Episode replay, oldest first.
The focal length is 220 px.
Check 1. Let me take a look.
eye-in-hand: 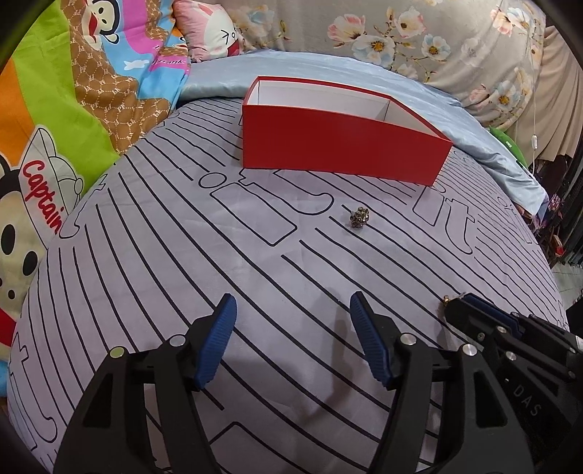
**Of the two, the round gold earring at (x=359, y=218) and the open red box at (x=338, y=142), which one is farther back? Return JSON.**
{"answer": "open red box"}

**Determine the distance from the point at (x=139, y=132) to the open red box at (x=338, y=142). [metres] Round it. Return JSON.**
{"answer_m": 0.33}

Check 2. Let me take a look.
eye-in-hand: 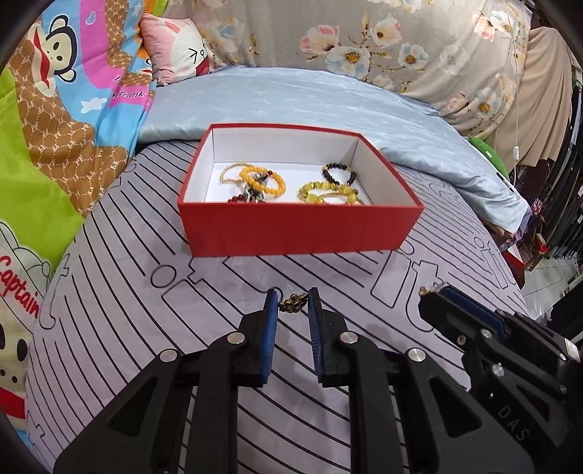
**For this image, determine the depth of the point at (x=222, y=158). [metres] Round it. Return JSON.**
{"answer_m": 0.31}

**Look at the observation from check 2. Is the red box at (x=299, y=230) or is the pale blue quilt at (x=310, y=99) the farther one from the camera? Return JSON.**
{"answer": "pale blue quilt"}

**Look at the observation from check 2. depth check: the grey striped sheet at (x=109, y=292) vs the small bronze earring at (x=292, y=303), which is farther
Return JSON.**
{"answer": "grey striped sheet"}

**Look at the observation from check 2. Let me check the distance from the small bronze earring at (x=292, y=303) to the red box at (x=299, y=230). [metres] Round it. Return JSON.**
{"answer_m": 0.08}

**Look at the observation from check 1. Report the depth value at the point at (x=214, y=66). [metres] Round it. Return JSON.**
{"answer_m": 0.49}

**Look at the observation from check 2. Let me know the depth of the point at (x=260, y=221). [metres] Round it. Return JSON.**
{"answer_m": 0.18}

